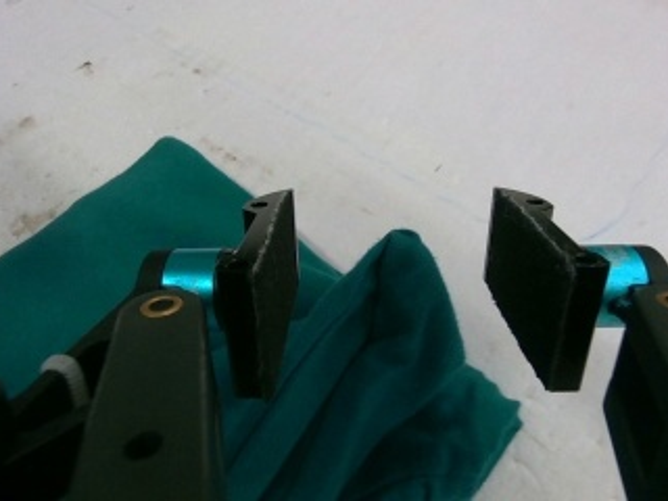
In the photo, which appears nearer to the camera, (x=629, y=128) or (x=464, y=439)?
(x=464, y=439)

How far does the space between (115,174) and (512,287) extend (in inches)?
8.16

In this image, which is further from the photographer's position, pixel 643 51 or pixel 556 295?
pixel 643 51

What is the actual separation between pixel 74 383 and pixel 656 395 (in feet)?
0.273

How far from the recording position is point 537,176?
200 mm

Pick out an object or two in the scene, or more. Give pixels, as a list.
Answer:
- cloth [389, 314]

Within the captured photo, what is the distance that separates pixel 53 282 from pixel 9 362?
1.38 inches

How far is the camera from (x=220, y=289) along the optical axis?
8.0 cm

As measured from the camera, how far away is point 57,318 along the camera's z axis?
0.192 meters

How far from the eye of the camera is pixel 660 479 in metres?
0.058

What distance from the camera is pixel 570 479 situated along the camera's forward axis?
0.140 m

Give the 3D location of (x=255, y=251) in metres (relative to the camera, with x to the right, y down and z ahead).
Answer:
(-0.014, 0.000, 0.085)

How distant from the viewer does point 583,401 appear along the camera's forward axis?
5.95 inches

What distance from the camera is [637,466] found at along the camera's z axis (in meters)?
0.065

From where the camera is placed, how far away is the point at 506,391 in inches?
6.16

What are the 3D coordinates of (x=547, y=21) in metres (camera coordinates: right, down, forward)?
(0.123, -0.131, 0.253)

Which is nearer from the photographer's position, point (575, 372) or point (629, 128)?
point (575, 372)

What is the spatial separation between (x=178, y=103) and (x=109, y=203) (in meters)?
0.075
